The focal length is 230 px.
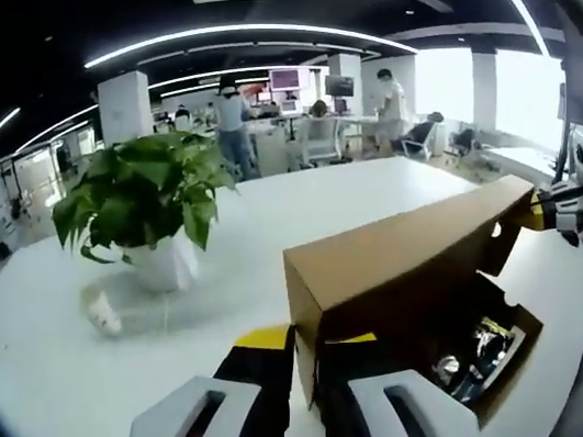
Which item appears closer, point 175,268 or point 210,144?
point 175,268

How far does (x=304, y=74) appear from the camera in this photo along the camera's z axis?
298.7 centimetres

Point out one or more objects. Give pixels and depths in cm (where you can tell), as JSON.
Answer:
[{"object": "brown cardboard shoe box lid", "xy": [407, 262]}, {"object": "white pot", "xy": [167, 266], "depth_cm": 38.5}]

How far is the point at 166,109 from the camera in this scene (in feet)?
17.190

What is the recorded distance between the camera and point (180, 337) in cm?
31.7

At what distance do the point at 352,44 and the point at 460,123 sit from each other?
11.116ft

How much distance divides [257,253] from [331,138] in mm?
2492

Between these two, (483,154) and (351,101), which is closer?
(483,154)

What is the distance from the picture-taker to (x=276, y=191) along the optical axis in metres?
0.839

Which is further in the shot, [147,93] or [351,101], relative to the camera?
[351,101]

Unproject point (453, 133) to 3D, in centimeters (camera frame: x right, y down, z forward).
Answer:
(326.6, -173.3, 364.6)

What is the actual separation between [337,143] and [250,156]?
3.658ft

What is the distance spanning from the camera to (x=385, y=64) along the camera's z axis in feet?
16.658

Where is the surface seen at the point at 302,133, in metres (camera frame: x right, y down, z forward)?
(0.126, -1.005, 2.632)

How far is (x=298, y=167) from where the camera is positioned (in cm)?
298.6

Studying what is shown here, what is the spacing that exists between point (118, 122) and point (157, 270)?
5031 mm

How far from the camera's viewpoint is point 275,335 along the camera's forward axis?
3.53 inches

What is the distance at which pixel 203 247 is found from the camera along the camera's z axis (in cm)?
31.1
